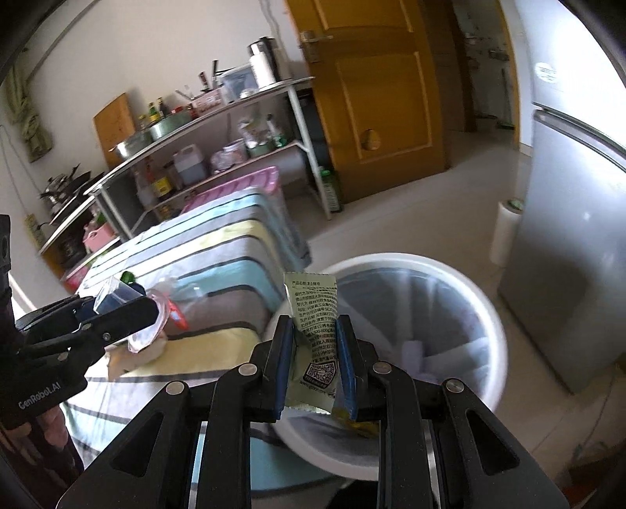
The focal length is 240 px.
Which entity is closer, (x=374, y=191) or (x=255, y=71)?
(x=255, y=71)

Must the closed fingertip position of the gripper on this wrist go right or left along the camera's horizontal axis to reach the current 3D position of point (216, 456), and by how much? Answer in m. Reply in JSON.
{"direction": "left", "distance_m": 0.024}

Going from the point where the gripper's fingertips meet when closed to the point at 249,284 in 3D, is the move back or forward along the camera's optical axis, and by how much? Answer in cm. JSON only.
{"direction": "forward", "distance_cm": 13.3}

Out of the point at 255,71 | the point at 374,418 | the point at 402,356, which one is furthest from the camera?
the point at 255,71

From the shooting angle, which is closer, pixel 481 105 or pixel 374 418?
pixel 374 418

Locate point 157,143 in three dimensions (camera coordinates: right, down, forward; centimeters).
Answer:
(-66.2, -51.3, 78.4)

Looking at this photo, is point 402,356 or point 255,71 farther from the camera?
point 255,71

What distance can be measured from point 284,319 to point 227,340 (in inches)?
4.75

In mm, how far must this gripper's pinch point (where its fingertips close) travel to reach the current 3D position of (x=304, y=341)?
17

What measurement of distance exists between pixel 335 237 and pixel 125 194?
117.1 centimetres

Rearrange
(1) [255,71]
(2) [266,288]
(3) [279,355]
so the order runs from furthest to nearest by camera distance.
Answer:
1. (1) [255,71]
2. (2) [266,288]
3. (3) [279,355]

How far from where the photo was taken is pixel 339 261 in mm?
1002

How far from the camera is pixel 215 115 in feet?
2.80

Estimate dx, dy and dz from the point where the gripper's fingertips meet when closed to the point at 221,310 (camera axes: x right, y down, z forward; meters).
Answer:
(-0.095, 0.013, 0.107)

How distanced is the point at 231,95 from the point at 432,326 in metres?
1.23

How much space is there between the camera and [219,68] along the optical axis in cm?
86.7

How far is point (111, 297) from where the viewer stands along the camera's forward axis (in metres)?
0.12

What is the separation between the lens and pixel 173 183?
117.3cm

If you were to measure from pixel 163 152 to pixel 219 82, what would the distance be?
1.680 ft

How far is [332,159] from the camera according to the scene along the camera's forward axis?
1159 mm

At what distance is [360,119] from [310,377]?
1254 millimetres

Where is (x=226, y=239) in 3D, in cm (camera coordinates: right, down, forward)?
(-12.7, -3.5, 34.3)

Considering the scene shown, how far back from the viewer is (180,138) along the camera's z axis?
1096 mm

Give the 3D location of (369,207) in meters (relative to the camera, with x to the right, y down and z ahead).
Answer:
(0.308, -0.297, 1.236)

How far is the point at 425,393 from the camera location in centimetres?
6.7

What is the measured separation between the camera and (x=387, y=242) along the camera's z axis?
1.01 m

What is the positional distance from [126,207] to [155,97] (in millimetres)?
665
